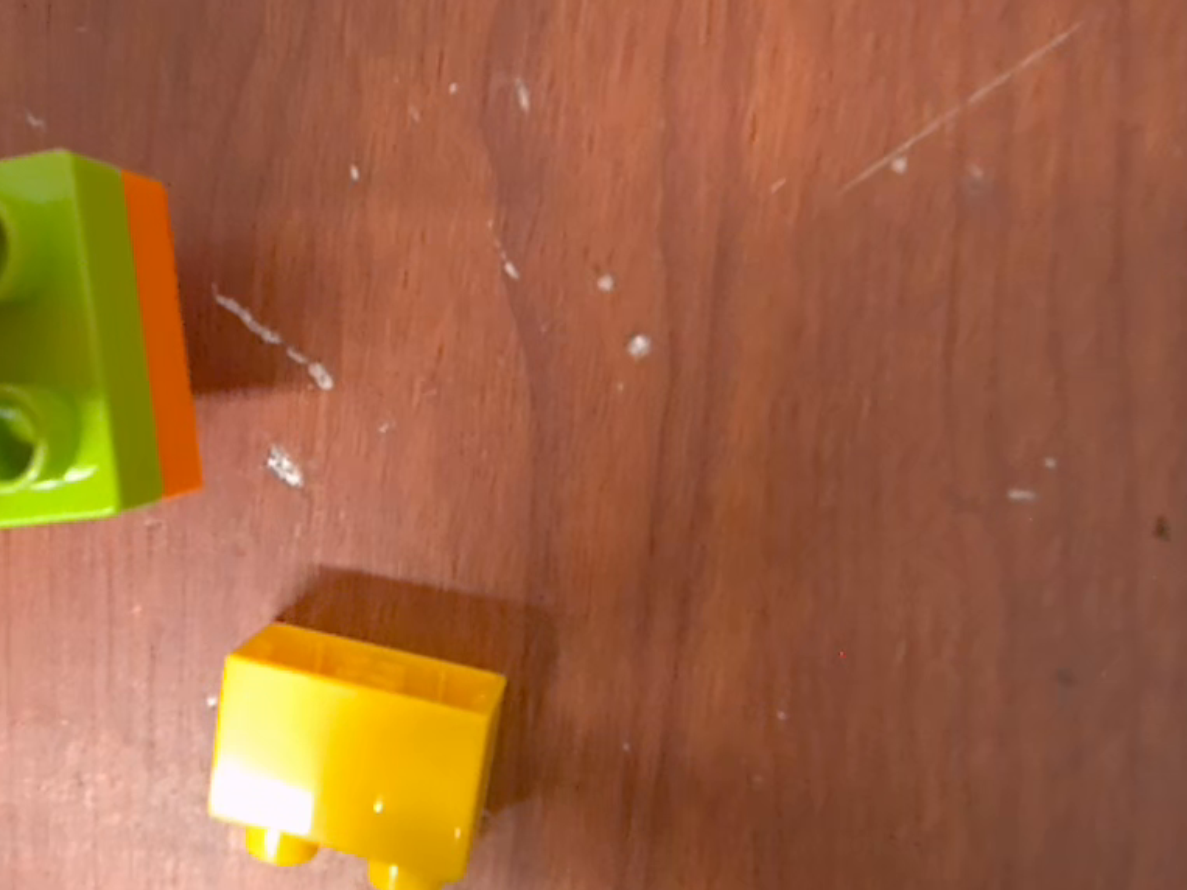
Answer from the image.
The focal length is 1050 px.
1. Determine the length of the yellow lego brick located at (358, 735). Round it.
3 cm
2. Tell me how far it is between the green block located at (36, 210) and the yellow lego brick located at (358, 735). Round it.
6 cm
